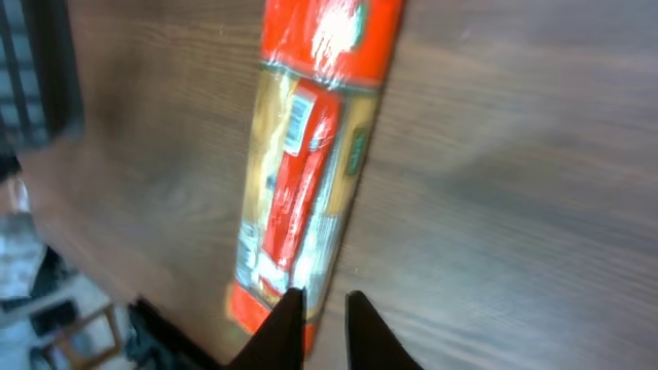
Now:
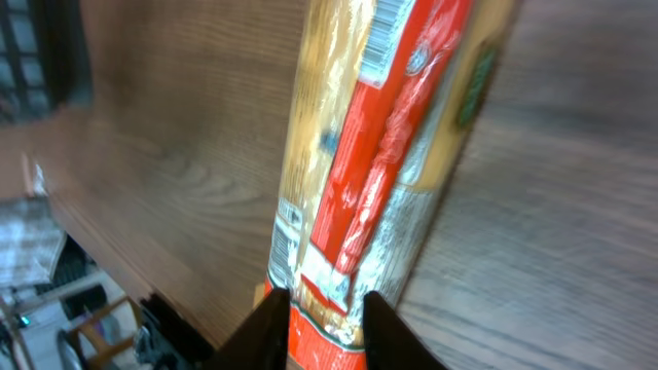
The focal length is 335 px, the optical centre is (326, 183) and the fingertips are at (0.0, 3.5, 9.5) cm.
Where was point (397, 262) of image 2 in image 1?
[320, 262]
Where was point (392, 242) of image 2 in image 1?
[314, 248]
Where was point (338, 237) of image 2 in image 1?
[278, 245]
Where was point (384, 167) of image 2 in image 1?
[301, 202]
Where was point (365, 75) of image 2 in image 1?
[287, 147]
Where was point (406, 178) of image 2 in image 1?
[318, 208]
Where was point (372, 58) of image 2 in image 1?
[291, 138]
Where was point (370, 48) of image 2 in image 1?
[289, 132]
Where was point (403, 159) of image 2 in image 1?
[313, 198]
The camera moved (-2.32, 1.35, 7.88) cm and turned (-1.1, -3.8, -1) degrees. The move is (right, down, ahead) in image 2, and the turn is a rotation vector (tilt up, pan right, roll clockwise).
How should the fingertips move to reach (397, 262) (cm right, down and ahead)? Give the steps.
Match in image 1: (320, 262)
Lens distortion: small
With the camera's turn undone = (320, 262) rotated by (1.1, 3.8, 1) degrees = (341, 255)
Disparity in x = 341 − 397 = -56 px
Pixels from centre = 341 − 326 = 15 px
Depth = (focal length × move right − pixels from centre × move ahead) ÷ disparity = (335 × (-2.32) − 15 × 7.88) ÷ (-56) = (-777.2 − 118.2) ÷ (-56) = -895.4 ÷ (-56) = 16.0 cm
Right of the camera = (x − centre x) × depth ÷ focal length = (397 − 326) × 16.0 ÷ 335 = 3.4 cm
Down from the camera = (y − centre y) × depth ÷ focal length = (262 − 183) × 16.0 ÷ 335 = 3.8 cm
From the fingertips = (right, down, depth) − fingertips = (3.4, 3.8, 16.0) − (0.0, 3.5, 9.5) = (3.4, 0.3, 6.5) cm
Would closing now pinch that exact spot? no
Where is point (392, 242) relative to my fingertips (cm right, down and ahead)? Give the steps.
Match in image 1: (314, 248)
Lens distortion: small
With the camera's turn undone = (314, 248) rotated by (1.1, 3.8, 1) degrees = (335, 241)
Disparity in x = 335 − 392 = -57 px
Pixels from centre = 335 − 326 = 9 px
Depth = (focal length × move right − pixels from centre × move ahead) ÷ disparity = (335 × (-2.32) − 9 × 7.88) ÷ (-57) = (-777.2 − 70.92) ÷ (-57) = -848.12 ÷ (-57) = 14.9 cm
Right of the camera = (x − centre x) × depth ÷ focal length = (392 − 326) × 14.9 ÷ 335 = 2.9 cm
Down from the camera = (y − centre y) × depth ÷ focal length = (242 − 183) × 14.9 ÷ 335 = 2.6 cm
From the fingertips = (right, down, depth) − fingertips = (2.9, 2.6, 14.9) − (0.0, 3.5, 9.5) = (2.9, -0.9, 5.4) cm
Would closing now pinch that exact spot? no
